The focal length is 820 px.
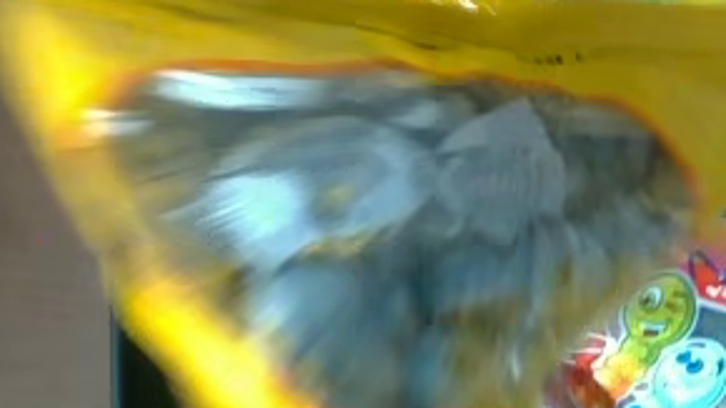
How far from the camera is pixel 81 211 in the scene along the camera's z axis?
24.0 cm

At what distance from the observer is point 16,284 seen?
25.0 centimetres

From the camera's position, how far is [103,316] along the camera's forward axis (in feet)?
0.805

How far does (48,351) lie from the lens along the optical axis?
0.252m
